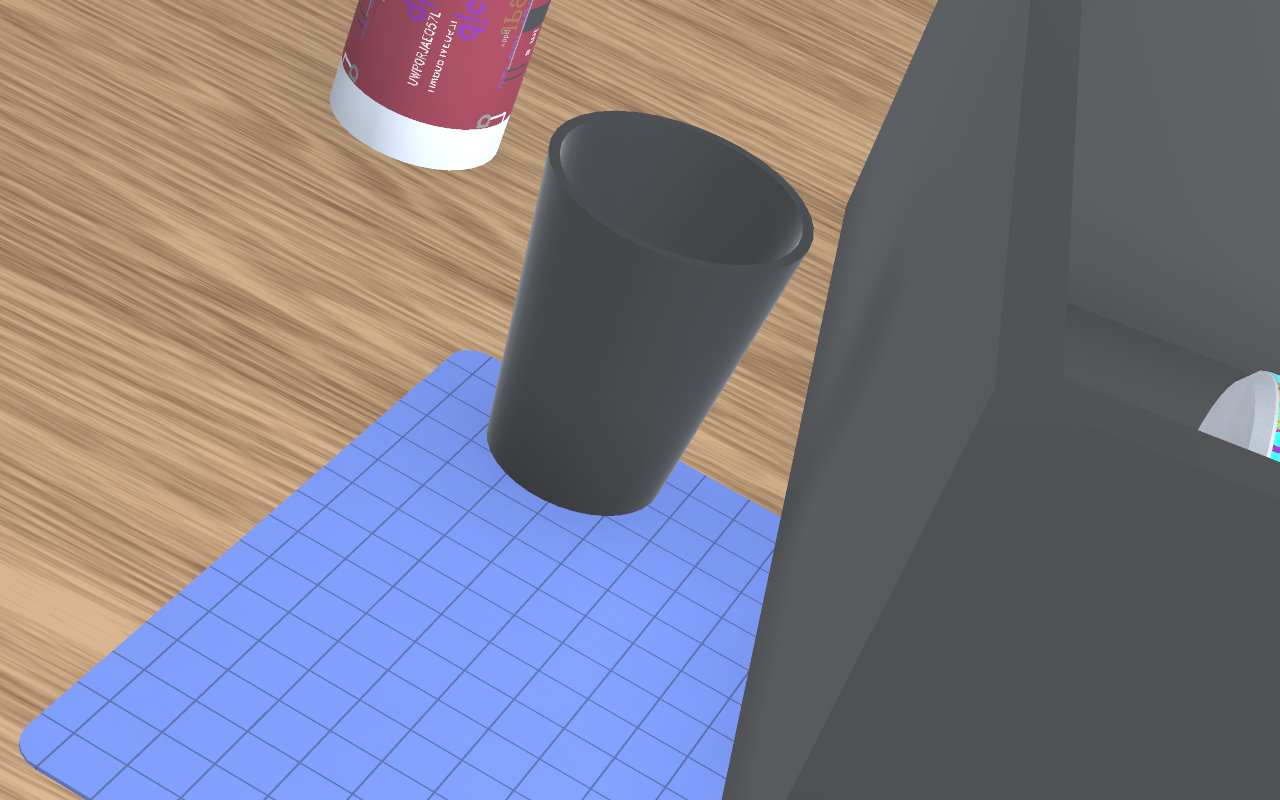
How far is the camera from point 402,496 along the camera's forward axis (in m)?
0.666

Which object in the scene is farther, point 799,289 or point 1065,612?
point 799,289

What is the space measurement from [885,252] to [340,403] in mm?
152

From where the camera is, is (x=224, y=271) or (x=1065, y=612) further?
(x=224, y=271)

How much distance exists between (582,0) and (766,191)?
273 millimetres

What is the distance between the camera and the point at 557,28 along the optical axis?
0.909 m

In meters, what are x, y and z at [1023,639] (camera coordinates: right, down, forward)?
(0.072, 0.045, 0.489)

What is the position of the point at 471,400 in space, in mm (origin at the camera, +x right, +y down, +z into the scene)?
(-46, 0, 710)

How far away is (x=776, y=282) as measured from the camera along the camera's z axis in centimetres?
64.7

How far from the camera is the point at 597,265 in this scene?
63.8 cm

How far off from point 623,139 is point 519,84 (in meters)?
0.133

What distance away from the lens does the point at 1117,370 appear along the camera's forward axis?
2.750 ft

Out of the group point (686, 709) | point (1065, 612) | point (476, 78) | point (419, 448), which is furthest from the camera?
point (476, 78)

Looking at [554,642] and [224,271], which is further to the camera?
[224,271]

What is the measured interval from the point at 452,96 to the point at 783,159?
14.4 cm

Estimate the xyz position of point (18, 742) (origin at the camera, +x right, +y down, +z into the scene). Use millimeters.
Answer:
(-132, 73, 554)

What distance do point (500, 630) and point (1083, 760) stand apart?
0.180 metres

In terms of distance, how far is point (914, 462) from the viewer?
0.520 m

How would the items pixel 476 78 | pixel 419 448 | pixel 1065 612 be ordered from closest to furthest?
pixel 1065 612 → pixel 419 448 → pixel 476 78

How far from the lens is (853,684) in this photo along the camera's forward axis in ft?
1.642

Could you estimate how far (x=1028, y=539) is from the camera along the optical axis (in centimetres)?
47.7

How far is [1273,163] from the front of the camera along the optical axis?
2.713ft
